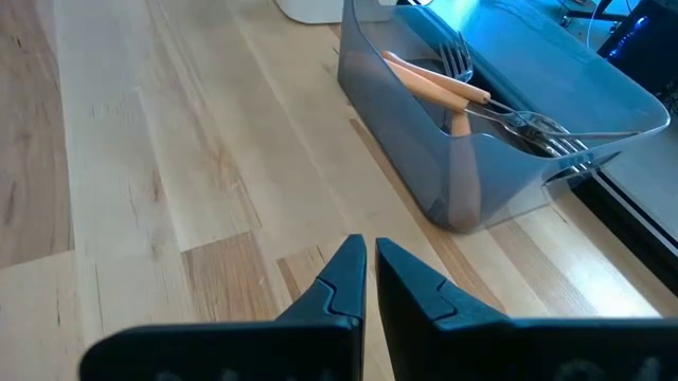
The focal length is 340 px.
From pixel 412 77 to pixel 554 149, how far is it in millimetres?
113

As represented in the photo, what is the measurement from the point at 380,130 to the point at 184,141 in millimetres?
131

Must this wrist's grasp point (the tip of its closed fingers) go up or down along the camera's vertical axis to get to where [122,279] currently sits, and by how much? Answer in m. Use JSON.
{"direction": "down", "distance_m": 0.024}

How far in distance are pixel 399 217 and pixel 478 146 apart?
0.07 metres

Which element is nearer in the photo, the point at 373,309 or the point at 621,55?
the point at 373,309

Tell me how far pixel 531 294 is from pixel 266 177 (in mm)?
176

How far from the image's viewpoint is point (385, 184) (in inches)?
9.18

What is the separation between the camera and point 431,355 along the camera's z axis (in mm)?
59

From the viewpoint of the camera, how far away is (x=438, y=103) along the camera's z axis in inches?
10.19

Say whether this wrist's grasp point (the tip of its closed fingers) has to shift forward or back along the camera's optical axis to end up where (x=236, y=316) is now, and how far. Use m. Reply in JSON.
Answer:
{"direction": "forward", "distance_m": 0.054}

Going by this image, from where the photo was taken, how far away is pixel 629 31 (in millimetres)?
2118

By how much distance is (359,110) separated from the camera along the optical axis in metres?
0.27

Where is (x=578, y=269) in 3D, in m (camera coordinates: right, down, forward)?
(0.152, 0.051, 0.223)

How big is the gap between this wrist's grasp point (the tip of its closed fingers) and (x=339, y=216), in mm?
102

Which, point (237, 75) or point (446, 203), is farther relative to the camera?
point (237, 75)

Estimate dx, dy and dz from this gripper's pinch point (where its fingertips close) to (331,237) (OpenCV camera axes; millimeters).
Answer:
(-19, 8, 91)

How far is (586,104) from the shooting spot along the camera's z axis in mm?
245

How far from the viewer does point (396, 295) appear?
0.08 meters

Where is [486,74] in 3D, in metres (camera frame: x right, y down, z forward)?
(0.127, -0.105, 0.308)

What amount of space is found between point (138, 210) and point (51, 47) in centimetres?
16.3

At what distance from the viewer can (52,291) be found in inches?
6.02

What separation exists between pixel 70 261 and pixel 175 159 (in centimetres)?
7.7

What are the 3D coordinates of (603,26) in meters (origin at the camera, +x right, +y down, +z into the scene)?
(2.031, -1.297, 2.683)

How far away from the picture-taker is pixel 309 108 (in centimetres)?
26.4

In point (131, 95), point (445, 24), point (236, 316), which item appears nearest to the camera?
point (236, 316)

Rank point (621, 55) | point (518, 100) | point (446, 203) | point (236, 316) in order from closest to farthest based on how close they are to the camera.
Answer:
point (236, 316), point (446, 203), point (518, 100), point (621, 55)

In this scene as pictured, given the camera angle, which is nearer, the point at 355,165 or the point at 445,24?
the point at 355,165
